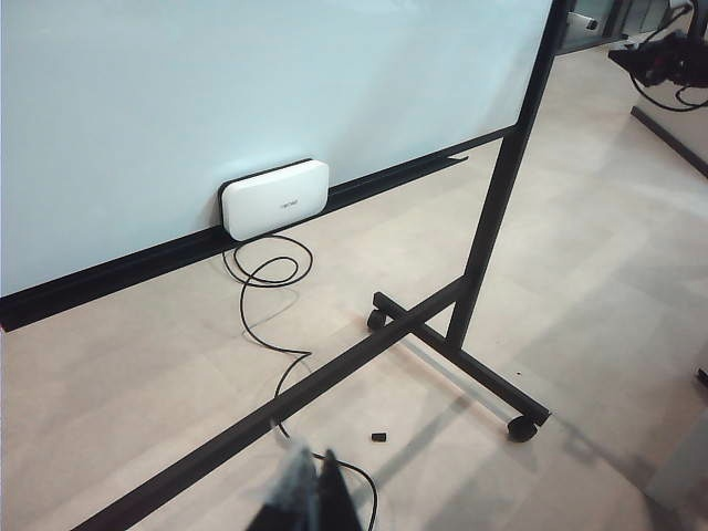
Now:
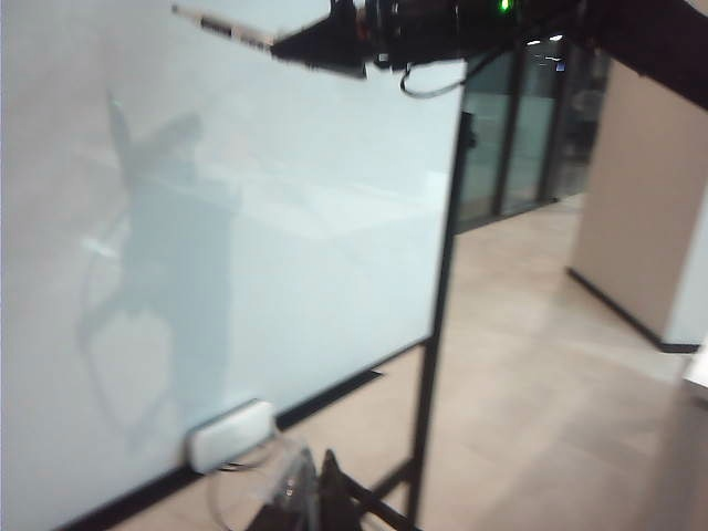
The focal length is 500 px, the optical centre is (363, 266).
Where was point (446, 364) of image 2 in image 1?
hidden
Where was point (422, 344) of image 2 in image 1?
[502, 137]
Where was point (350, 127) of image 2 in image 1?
out of view
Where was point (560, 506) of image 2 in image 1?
[611, 341]
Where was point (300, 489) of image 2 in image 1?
on the gripper
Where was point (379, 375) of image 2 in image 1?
[454, 164]
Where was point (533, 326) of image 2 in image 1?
[591, 167]
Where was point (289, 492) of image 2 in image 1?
on the gripper
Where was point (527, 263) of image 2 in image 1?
[587, 101]
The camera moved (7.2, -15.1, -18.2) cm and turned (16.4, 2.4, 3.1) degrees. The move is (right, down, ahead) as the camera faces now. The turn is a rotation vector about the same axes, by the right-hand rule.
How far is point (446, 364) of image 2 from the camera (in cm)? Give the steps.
In image 1: hidden, so can't triangulate
Depth ≈ 233.4 cm
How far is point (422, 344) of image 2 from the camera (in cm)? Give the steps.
In image 1: (502, 137)
Lens distortion: small
Corrected for the turn = (502, 137) rotated by (-16.4, -2.4, -3.1) degrees = (472, 277)
Shift in y = 277 - 344 = -67 px
Pixels from centre = 277 - 266 = 11 px
Depth = (focal length · move down - pixels from centre · move ahead) / shift = (500 · (-15.1) - 11 · (-18.2)) / (-67) = (-7550 - (-200.2)) / (-67) = -7349.8 / (-67) = 109.7 cm
